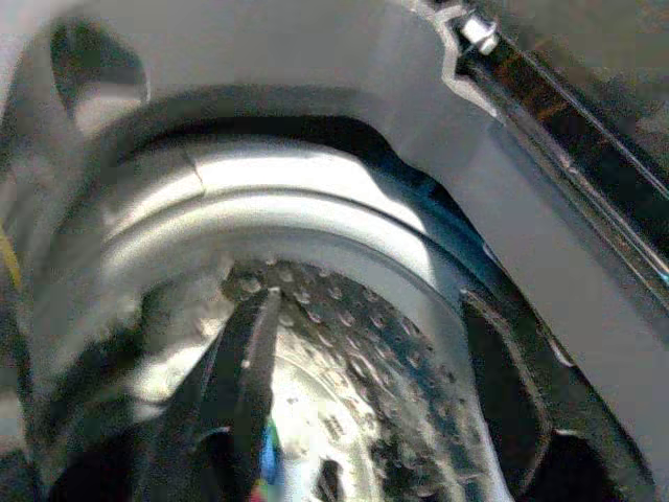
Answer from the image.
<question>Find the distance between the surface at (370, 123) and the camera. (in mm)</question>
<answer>299 mm</answer>
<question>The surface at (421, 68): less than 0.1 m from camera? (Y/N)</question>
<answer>N</answer>
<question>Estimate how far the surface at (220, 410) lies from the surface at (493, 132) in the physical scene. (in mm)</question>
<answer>202 mm</answer>
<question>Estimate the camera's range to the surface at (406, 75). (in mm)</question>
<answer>251 mm</answer>
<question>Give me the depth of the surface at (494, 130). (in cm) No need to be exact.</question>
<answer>22 cm</answer>
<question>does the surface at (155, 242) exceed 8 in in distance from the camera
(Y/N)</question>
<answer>Y</answer>
